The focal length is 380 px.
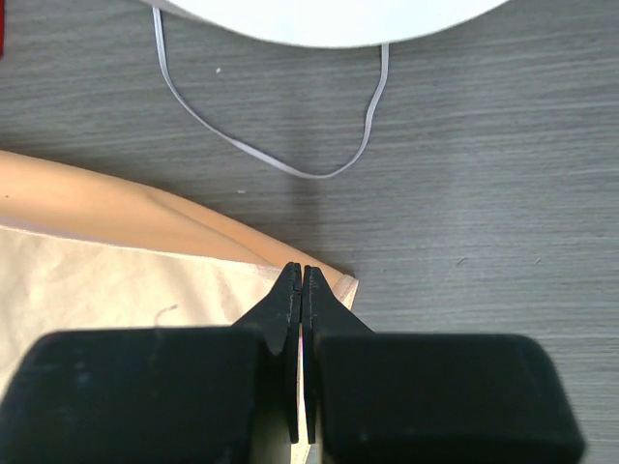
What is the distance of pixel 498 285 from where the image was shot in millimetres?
205

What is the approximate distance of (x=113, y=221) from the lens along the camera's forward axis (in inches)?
7.03

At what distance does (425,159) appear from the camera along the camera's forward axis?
19.7cm

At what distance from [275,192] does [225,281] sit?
57 mm

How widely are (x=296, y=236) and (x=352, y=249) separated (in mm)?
32

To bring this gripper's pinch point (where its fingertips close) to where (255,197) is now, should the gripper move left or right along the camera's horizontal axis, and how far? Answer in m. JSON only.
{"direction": "left", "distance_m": 0.028}

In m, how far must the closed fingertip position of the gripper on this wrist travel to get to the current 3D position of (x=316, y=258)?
0.063

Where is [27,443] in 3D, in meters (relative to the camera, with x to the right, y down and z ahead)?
(-0.022, 0.017, 0.029)

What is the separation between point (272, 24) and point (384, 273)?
139mm

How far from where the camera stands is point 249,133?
20.3 centimetres

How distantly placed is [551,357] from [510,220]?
82mm

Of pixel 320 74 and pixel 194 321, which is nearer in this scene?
pixel 320 74

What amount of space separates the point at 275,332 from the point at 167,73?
0.565ft

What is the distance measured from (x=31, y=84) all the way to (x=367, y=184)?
194 mm

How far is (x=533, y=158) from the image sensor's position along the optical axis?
7.52 inches

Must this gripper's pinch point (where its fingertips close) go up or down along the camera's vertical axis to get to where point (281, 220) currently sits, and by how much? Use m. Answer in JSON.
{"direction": "up", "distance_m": 0.024}

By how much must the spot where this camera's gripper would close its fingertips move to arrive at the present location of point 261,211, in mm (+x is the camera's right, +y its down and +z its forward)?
(-24, -29, 61)

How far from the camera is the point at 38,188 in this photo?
7.43 inches

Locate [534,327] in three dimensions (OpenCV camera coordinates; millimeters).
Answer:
(123, 53, 207)

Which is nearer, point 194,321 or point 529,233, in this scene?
point 529,233

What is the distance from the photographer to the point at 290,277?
0.128m

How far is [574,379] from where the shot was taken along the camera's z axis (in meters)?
0.211

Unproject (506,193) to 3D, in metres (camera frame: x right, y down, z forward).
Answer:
(0.102, -0.020, 0.196)

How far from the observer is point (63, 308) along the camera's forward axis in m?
0.231
